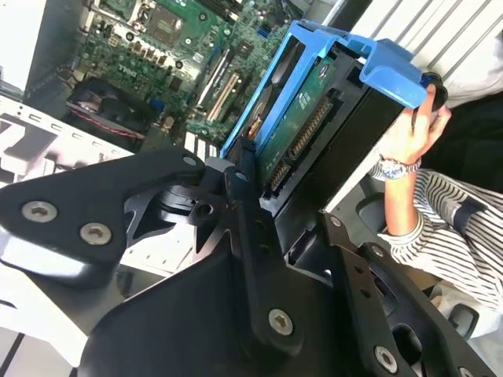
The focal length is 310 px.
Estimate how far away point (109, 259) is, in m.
0.07
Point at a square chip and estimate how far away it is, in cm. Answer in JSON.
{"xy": [165, 25], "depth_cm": 42.8}
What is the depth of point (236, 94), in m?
0.49
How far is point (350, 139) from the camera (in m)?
0.12
